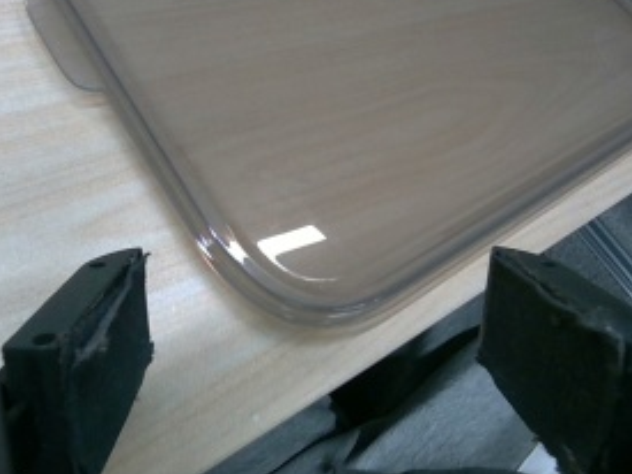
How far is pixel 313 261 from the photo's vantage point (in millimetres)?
149

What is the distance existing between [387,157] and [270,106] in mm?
45

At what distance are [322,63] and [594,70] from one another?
16.2cm

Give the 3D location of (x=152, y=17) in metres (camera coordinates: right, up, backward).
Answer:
(-0.057, 0.077, -0.171)

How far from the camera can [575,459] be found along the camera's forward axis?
7.5 centimetres

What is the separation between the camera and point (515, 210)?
0.637ft

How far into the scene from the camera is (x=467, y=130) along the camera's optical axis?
0.206 metres

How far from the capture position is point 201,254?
0.448ft

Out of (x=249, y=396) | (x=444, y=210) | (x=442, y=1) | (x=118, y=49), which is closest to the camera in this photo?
(x=249, y=396)

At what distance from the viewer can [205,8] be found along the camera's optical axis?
7.21 inches

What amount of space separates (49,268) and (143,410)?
0.140 feet

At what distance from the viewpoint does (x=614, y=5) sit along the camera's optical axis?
0.319 meters

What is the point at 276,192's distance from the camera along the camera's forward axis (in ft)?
0.511

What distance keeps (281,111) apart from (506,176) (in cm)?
9.3

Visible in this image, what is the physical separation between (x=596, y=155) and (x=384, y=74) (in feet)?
0.346

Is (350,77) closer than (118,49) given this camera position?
No

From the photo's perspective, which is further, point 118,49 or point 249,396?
point 118,49

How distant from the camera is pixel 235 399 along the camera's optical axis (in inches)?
4.80

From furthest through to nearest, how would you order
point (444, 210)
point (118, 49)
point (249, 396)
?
1. point (444, 210)
2. point (118, 49)
3. point (249, 396)

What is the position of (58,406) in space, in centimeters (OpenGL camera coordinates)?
(-3.4, -2.2, -6.2)

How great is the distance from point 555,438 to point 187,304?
87 millimetres

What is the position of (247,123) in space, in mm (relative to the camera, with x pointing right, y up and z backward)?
(-23, 38, -164)

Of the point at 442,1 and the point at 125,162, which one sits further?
the point at 442,1
